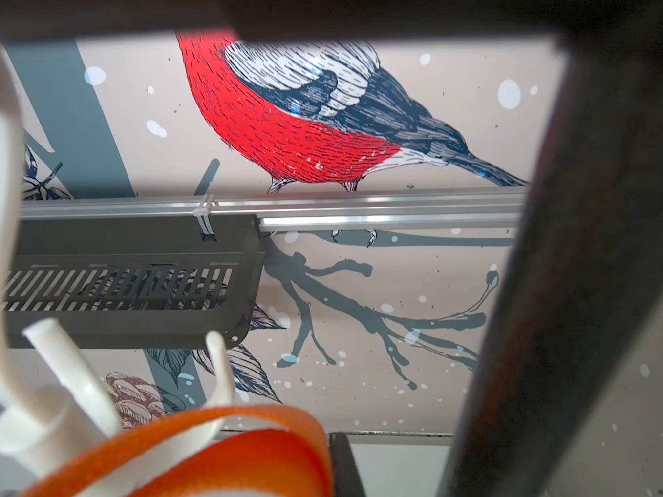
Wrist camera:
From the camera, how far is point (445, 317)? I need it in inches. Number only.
19.0
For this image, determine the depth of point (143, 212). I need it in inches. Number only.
14.6
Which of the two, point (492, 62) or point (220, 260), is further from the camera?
point (220, 260)
